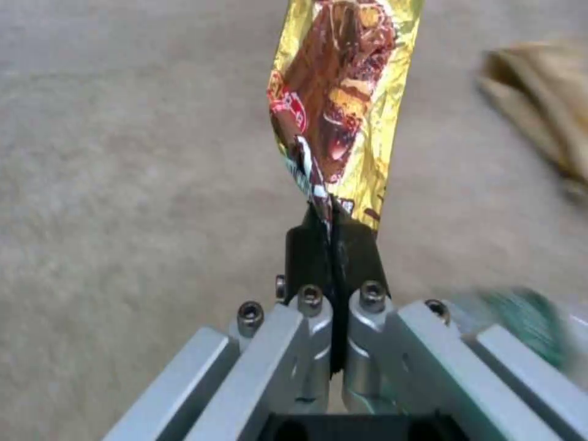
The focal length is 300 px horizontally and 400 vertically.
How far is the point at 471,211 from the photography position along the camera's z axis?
293 millimetres

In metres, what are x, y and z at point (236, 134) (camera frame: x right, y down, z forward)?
(-0.059, -0.066, 0.302)

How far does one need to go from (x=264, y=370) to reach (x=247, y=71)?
12.49 inches

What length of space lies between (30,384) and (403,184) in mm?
321

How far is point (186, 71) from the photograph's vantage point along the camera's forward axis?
0.332 metres

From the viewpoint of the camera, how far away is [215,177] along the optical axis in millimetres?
278

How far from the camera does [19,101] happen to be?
291mm

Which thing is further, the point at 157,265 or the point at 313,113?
the point at 157,265

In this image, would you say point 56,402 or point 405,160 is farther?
point 405,160

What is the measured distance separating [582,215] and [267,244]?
1.061ft

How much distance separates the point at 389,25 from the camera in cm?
15.3

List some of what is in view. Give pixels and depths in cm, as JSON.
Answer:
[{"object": "paper bag", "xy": [539, 98], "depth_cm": 36.1}]

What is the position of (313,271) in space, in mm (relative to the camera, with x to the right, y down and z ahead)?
(7, 14, 109)

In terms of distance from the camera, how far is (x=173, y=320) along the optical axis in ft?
0.730

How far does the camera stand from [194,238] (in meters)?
0.250

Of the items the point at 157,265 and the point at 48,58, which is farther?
the point at 48,58

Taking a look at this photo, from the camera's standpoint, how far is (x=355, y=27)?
14.8cm

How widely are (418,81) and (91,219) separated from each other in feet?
1.207
